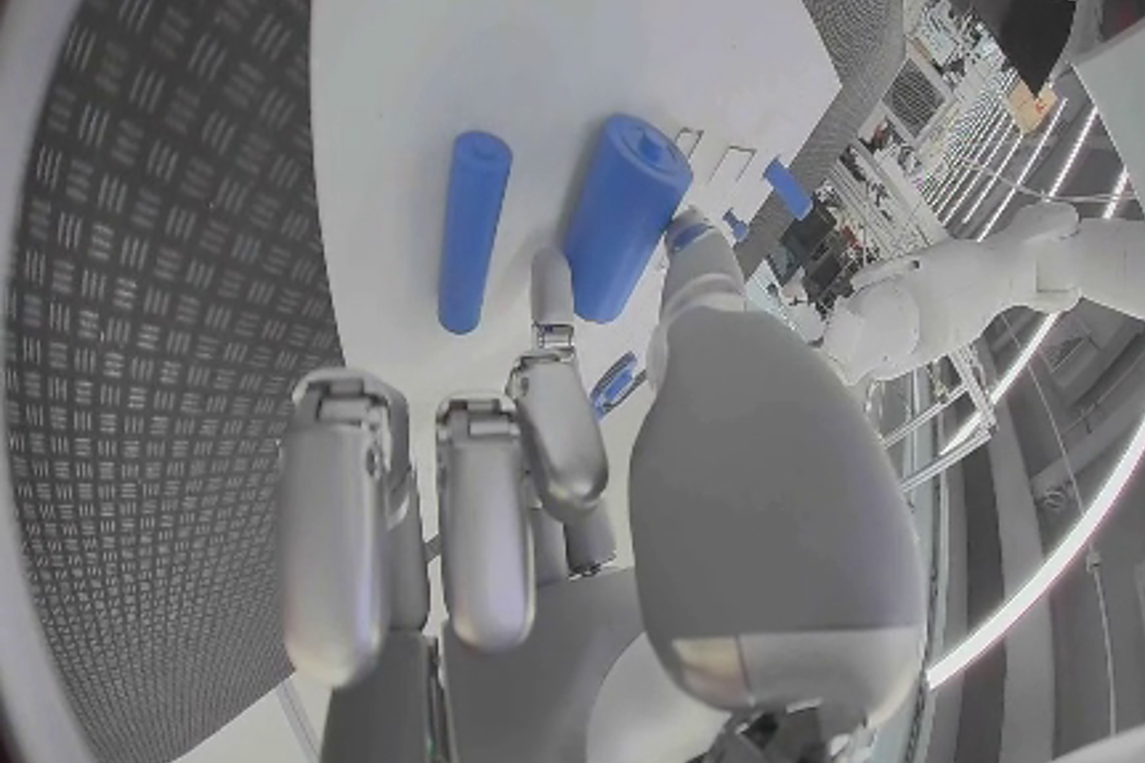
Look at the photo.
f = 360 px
<question>Before I go further, how long is the blue cylinder at (479,163), in metres?</question>
<answer>0.047</answer>
<question>At what distance from the camera does the blue cylinder at (479,163) appear, in metres?</question>
<answer>0.070</answer>
